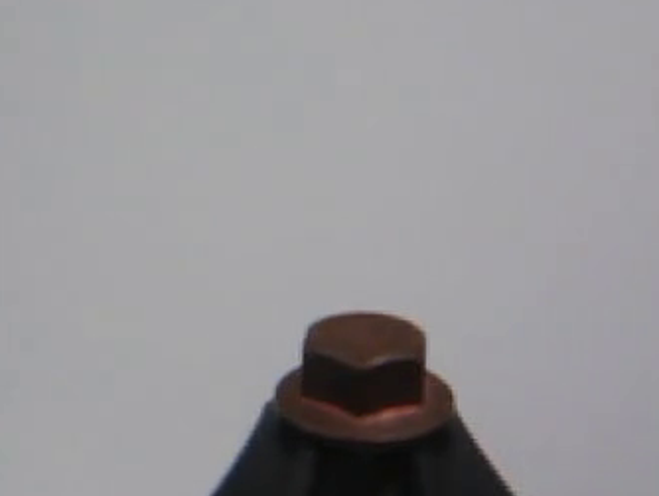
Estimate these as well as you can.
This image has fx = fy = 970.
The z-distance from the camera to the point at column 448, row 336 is 61.3 cm.
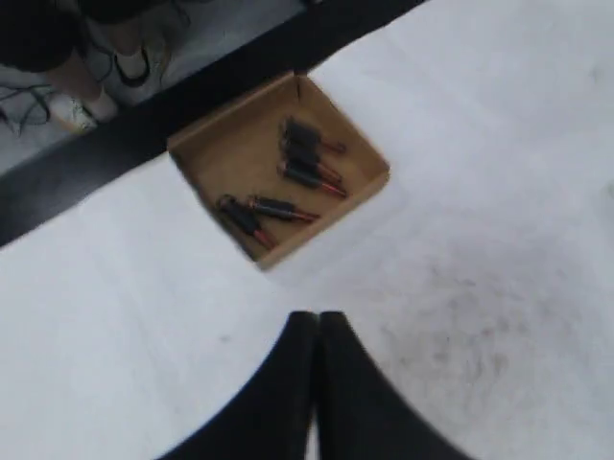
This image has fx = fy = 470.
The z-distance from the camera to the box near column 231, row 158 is 48.8 cm.
